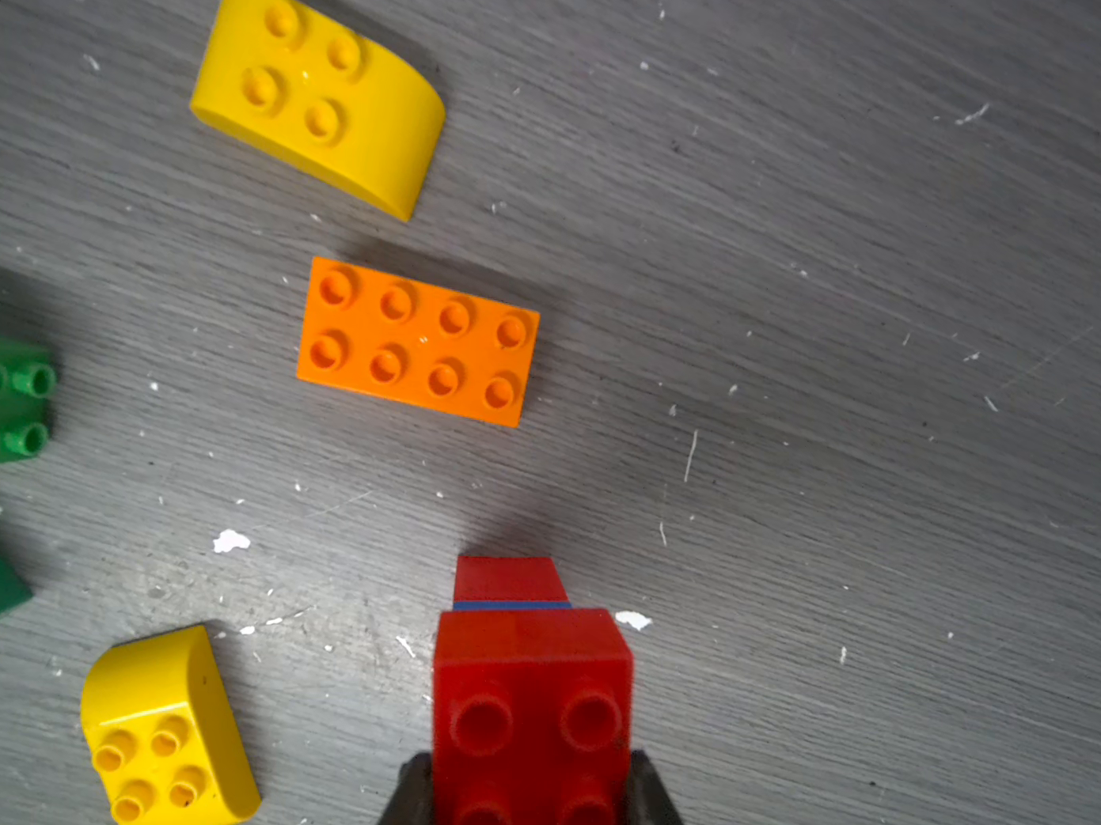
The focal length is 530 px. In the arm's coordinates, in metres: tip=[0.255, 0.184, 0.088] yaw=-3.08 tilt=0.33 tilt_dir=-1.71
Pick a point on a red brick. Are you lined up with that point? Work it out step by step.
Red brick: at (529, 678)
Spot straight below the gripper: (537, 778)
Error right in the picture ≈ -0.003 m
Error up in the picture ≈ 0.024 m
Picture right, in the arm's axes = (cos(yaw), sin(yaw)) = (cos(-3.08), sin(-3.08)) = (-0.998, -0.062)
Picture up, in the arm's axes = (-sin(yaw), cos(yaw)) = (0.062, -0.998)
Move = error right × picture right + error up × picture up = -0.003 × (-0.998, -0.062) + 0.024 × (0.062, -0.998) = (0.004, -0.024) m
Goal = tip + move = (0.255, 0.184) + (0.004, -0.024) = (0.259, 0.160) m
Distance to move = √(0.004² + (-0.024)²) = 0.024 m
Lined up (within 0.02 m)? 0.024 ≥ 0.02, so no
